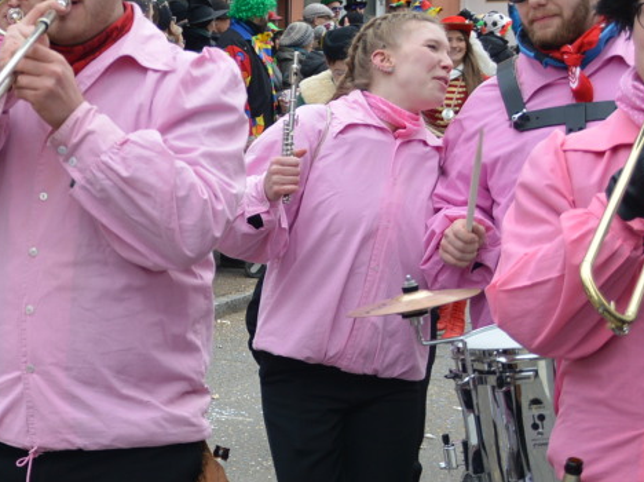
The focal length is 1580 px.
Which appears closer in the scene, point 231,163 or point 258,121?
point 231,163

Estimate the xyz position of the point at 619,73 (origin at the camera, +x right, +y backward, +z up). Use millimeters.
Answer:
(712, -3867, 401)

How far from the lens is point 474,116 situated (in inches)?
158

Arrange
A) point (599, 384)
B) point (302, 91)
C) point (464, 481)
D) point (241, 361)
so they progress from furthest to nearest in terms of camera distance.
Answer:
point (241, 361) → point (302, 91) → point (464, 481) → point (599, 384)

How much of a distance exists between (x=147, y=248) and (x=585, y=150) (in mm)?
795

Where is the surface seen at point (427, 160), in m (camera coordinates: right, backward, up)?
(0.27, -4.14, 0.21)

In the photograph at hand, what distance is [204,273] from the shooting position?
308 cm

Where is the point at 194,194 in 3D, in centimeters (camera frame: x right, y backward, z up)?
(-23, -283, 8)

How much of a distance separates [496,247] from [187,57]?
1091mm

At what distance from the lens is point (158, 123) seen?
2975mm

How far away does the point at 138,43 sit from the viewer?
303 centimetres

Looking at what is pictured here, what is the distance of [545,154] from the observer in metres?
2.88

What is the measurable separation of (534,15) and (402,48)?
0.42 metres

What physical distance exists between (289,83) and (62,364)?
379 inches

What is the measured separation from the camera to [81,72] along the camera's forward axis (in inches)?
118

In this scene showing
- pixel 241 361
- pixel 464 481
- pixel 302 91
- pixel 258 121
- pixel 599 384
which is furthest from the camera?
pixel 258 121

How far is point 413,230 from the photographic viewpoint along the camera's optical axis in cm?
404

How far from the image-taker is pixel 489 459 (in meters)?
3.52

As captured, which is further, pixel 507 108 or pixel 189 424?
pixel 507 108

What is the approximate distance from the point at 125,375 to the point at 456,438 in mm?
4680

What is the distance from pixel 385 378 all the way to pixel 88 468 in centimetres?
120

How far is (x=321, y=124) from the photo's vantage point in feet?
13.6
